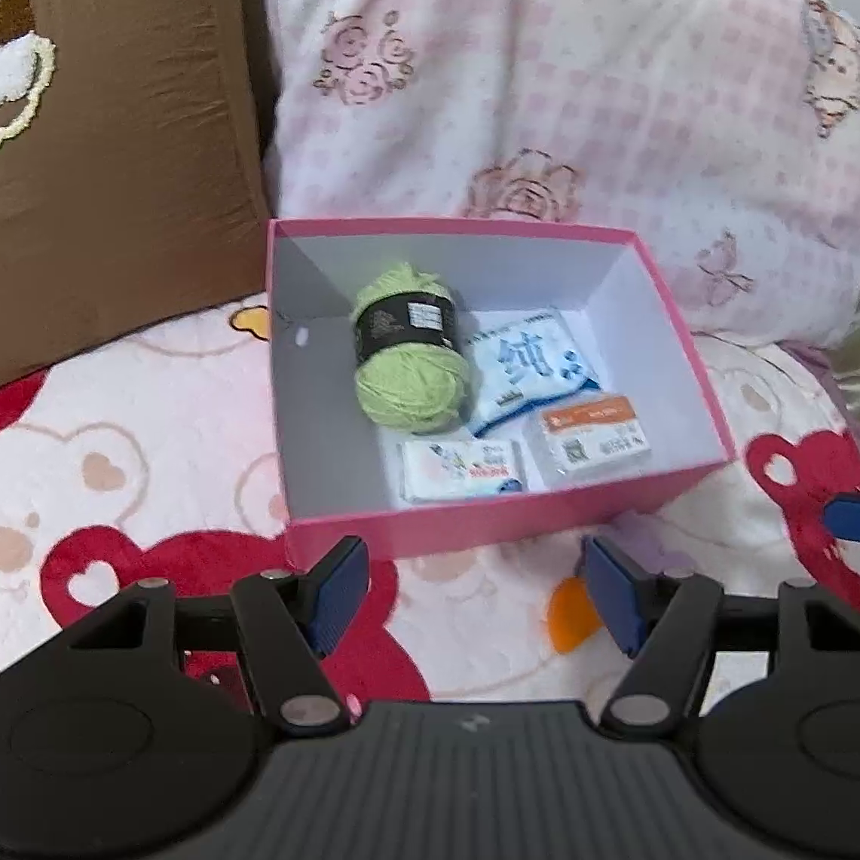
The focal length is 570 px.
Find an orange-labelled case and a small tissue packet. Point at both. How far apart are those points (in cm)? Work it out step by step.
Orange-labelled case: at (594, 439), depth ≈ 41.0 cm
Small tissue packet: at (462, 469), depth ≈ 38.5 cm
Gap in the image plane ≈ 9.9 cm
Depth gap = 41.0 − 38.5 = 2.5 cm
Straight-line distance = √(gap in the image plane² + depth gap²) = √(9.9² + 2.5²) = 10.2 cm
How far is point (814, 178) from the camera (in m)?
0.438
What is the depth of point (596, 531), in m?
0.409
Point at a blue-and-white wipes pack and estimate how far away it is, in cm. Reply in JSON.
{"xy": [530, 370], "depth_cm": 43.8}
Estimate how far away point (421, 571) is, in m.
0.366
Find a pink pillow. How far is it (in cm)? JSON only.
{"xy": [579, 102], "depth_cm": 37.5}
